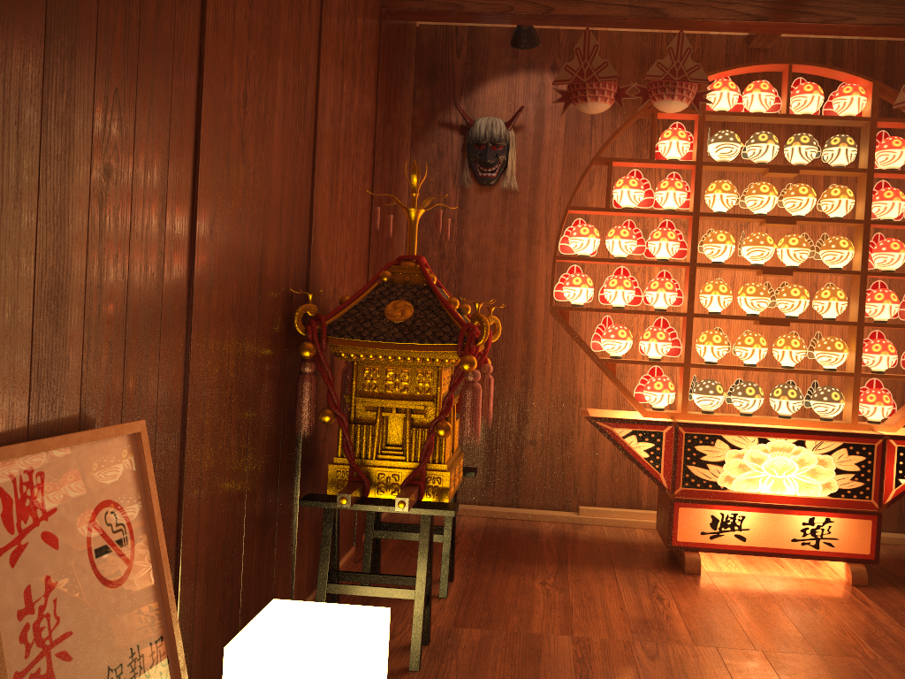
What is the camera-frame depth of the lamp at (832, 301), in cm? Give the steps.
Opposite edges: (818, 313), (842, 290)
Actual span across the line of sight ≈ 14.7 cm
Apparent span = √((842 − 818)² + (313 − 290)²) = 33 px
Focal length ≈ 780 px
Distance = focal length × actual span ÷ apparent span = 780 × 14.7 ÷ 33 = 347.5 cm
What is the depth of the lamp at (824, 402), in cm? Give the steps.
Opposite edges: (805, 395), (843, 408)
Actual span across the line of sight ≈ 17.5 cm
Apparent span = √((843 − 805)² + (408 − 395)²) = 40 px
Distance = focal length × actual span ÷ apparent span = 780 × 17.5 ÷ 40 = 341.2 cm
